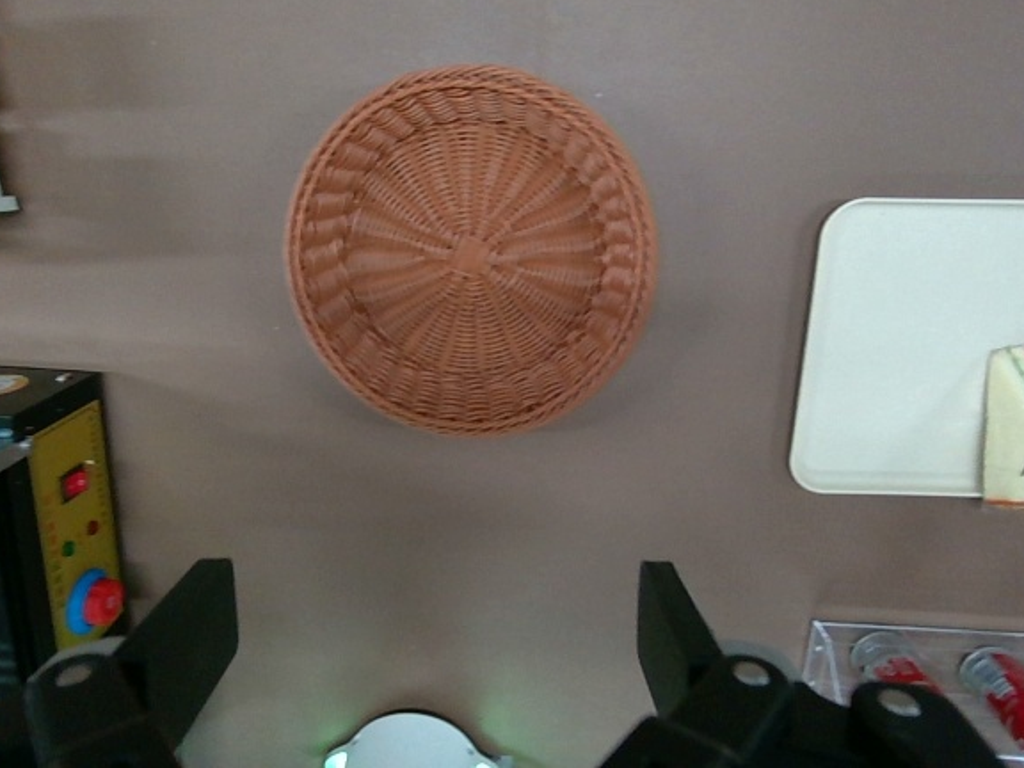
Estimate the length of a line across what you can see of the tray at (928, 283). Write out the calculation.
Physical size ≈ 26.6 cm
Edges: (920, 495), (929, 200)
Size in pixels = √((929 − 920)² + (495 − 200)²) = 295 px
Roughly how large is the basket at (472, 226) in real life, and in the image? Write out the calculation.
Physical size ≈ 28.7 cm
Edges: (471, 66), (471, 434)
Size in pixels = 434 − 66 = 368 px
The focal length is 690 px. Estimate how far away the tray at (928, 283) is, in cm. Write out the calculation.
Depth = focal length × physical size ÷ size in pixels = 690 × 26.6 ÷ 295 = 62.2 cm
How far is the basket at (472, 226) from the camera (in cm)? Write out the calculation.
Depth = focal length × physical size ÷ size in pixels = 690 × 28.7 ÷ 368 = 53.8 cm
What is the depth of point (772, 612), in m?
0.67
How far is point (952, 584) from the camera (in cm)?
65.6
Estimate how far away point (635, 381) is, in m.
0.62
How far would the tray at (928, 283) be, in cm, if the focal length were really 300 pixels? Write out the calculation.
Depth = focal length × physical size ÷ size in pixels = 300 × 26.6 ÷ 295 = 27.1 cm
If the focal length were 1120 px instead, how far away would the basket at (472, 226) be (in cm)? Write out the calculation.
Depth = focal length × physical size ÷ size in pixels = 1120 × 28.7 ÷ 368 = 87.3 cm
